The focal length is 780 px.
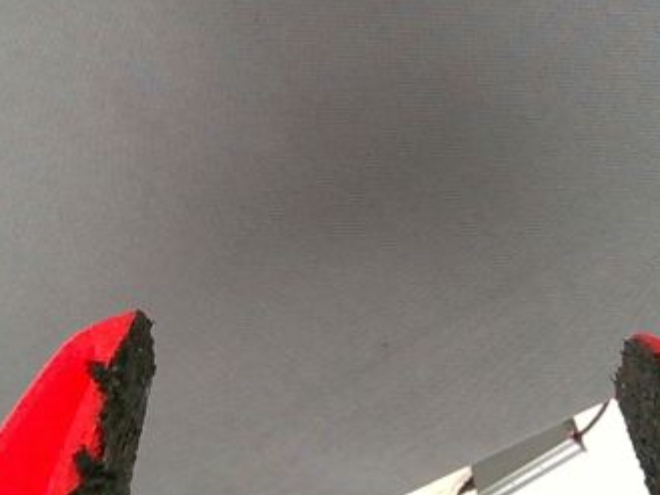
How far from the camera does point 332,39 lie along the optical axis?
184mm

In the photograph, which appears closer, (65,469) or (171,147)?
(65,469)

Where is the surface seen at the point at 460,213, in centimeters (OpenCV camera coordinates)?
(3.5, -1.0, 21.2)

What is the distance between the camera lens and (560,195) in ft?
0.689

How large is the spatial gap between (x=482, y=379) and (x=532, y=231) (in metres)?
0.054

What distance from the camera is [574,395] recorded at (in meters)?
0.249

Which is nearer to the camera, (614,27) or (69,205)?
(614,27)

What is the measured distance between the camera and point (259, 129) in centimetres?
19.7

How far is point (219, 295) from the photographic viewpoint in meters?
0.225

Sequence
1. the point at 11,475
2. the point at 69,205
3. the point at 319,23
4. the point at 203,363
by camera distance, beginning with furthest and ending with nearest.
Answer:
the point at 203,363
the point at 69,205
the point at 319,23
the point at 11,475

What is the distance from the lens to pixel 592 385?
0.247 meters

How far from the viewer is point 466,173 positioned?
0.674 feet

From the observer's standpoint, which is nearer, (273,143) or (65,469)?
(65,469)

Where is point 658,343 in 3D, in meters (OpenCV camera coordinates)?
(0.038, 0.011, 0.092)

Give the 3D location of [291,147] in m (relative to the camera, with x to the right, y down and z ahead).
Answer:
(-0.010, -0.026, 0.200)

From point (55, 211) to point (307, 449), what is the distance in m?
0.112

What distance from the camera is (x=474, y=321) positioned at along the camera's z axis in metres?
0.232

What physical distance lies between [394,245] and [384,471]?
0.088 meters

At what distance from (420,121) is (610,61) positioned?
1.92 inches

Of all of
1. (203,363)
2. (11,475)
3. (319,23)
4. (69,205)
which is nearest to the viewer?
(11,475)

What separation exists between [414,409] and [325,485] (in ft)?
0.141

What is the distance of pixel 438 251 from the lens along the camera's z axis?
21.9cm

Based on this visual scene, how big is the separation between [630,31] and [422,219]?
7.1 centimetres
